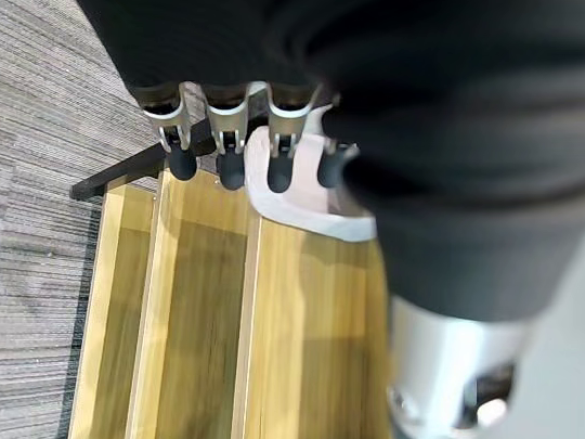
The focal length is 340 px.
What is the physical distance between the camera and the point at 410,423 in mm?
61

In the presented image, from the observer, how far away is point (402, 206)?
0.166 ft

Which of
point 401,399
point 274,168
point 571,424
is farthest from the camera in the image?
point 571,424

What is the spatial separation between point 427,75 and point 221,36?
3.9cm

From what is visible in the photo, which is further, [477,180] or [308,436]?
[308,436]

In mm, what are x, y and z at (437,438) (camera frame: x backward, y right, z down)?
(-59, 26, 39)

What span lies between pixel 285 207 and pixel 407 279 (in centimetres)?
19.1

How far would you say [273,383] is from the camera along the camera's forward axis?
0.252 metres

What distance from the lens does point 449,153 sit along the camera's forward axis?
0.044 m

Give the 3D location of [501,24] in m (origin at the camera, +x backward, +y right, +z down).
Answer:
(-0.039, 0.023, -0.021)

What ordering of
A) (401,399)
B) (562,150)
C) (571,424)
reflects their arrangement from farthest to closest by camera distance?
(571,424) → (401,399) → (562,150)

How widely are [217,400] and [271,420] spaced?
0.559 feet

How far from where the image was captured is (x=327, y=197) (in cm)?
26.6

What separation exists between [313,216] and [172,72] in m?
0.189

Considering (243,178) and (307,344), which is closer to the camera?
(243,178)

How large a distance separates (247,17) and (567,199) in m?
0.054

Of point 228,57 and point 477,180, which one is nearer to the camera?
point 477,180

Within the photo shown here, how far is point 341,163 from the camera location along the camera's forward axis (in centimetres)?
13.2

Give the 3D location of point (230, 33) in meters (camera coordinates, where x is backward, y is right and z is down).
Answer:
(-0.062, -0.011, -0.033)

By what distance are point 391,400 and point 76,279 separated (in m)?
0.617

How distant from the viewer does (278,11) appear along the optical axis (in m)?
0.053

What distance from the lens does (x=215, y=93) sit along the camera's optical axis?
11.4 cm

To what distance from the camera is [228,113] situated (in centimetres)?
13.2
